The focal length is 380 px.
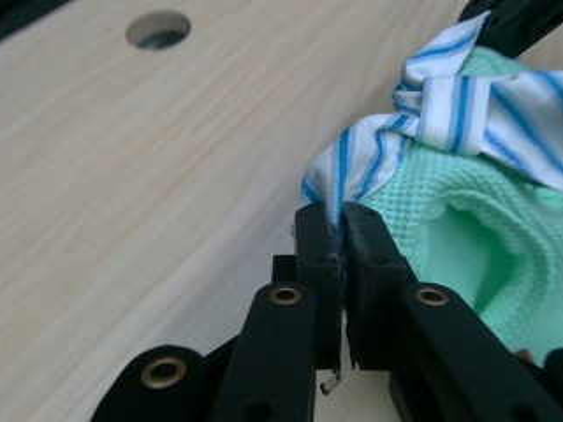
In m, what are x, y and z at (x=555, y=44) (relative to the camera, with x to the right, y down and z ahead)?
(0.207, -0.126, 0.277)

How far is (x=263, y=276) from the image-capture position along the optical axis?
195mm

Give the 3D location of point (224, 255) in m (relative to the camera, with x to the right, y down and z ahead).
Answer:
(-0.029, 0.023, 0.201)

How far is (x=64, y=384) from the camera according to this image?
173 mm

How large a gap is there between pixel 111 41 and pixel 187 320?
8.89 inches

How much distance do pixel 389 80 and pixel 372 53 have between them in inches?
1.16

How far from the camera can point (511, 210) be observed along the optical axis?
0.106 m

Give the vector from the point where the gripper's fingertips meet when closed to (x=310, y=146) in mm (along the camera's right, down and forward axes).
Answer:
(3, -47, 123)

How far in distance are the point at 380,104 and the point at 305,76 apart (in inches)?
2.24

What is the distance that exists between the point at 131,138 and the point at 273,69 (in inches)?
4.24

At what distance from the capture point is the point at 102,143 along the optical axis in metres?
0.243

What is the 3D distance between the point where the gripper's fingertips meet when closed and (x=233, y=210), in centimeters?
11.1

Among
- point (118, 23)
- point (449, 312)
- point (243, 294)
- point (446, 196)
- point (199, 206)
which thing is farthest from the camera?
point (118, 23)

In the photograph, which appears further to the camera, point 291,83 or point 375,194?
point 291,83

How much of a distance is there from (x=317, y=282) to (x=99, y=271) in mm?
159

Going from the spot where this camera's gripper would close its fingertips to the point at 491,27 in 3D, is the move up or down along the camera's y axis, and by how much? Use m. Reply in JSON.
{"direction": "up", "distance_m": 0.073}

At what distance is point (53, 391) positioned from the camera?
0.172 metres

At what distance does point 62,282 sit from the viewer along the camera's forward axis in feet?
0.648

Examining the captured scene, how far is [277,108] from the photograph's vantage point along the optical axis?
25.3 cm

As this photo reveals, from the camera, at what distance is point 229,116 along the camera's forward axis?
25.0 cm

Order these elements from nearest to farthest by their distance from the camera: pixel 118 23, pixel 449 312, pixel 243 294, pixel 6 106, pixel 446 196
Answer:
1. pixel 449 312
2. pixel 446 196
3. pixel 243 294
4. pixel 6 106
5. pixel 118 23

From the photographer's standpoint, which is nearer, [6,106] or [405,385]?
[405,385]

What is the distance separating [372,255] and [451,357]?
0.027 m

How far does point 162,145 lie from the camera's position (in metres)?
0.240

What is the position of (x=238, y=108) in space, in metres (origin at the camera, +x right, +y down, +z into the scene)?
(-0.028, -0.068, 0.254)

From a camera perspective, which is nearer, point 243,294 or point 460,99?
point 460,99

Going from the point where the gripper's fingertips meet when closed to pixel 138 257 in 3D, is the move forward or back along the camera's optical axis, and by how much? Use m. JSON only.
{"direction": "forward", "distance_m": 0.090}
